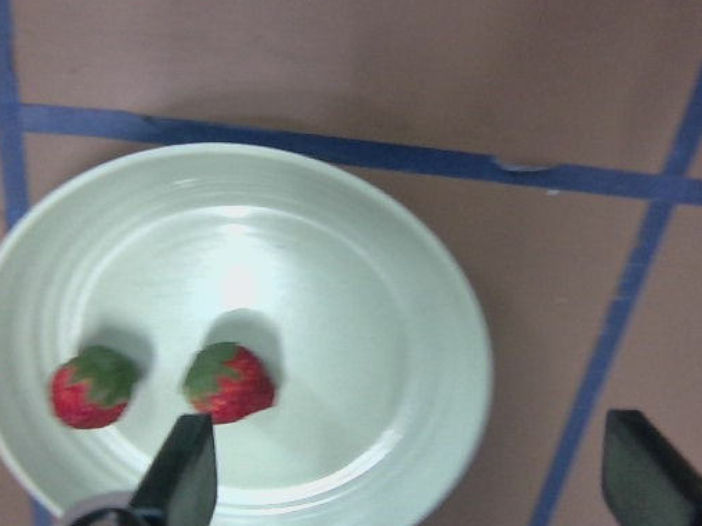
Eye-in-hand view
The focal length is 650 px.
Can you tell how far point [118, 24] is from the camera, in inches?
8.5 in
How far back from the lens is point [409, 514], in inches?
10.8 in
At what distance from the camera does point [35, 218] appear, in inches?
8.6 in
